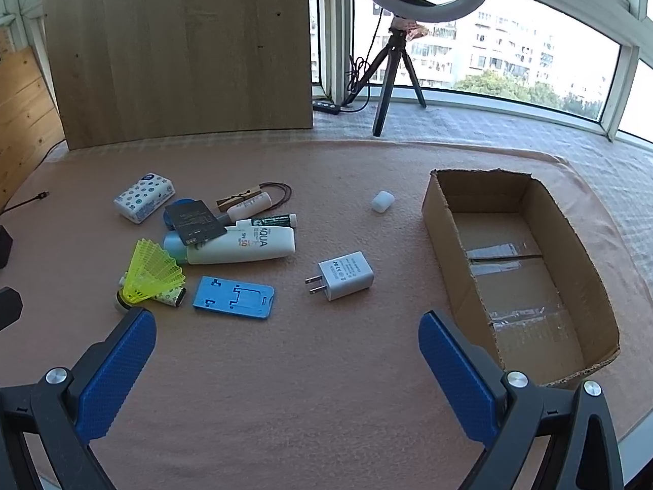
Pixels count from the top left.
Q: To slide the cardboard box at (452, 253) away from the centre of the photo, which side of it should you push on, right or left?
A: left
Q: If a reach ended at the wooden clothespin at (239, 198) instead of the white charger plug at (343, 275), which way must the arm go to fix it, right or left?
A: right
Q: If the white charger plug at (343, 275) were moved halfway toward the tissue pack at (143, 198), would it then be left of the tissue pack at (143, 198) in the camera's view?
A: no
Q: Should a rope on the tissue pack at (143, 198) be pulled leftwards to centre it in the frame?
A: no
